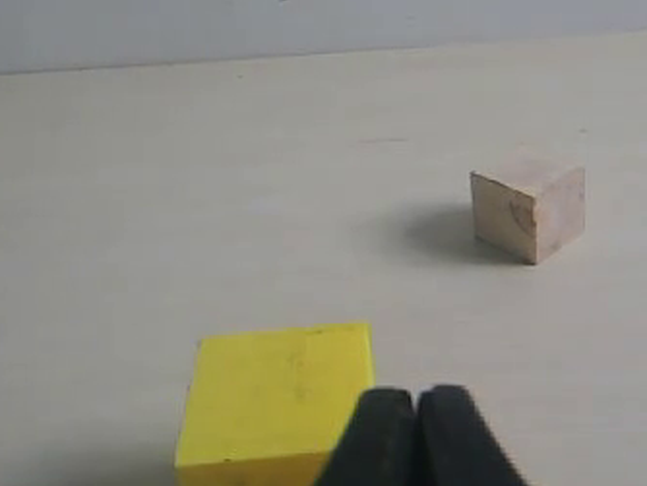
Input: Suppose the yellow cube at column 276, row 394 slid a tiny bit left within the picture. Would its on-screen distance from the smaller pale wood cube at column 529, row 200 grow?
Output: Yes.
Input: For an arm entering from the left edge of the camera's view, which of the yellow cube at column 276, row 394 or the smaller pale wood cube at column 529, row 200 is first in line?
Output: The yellow cube.
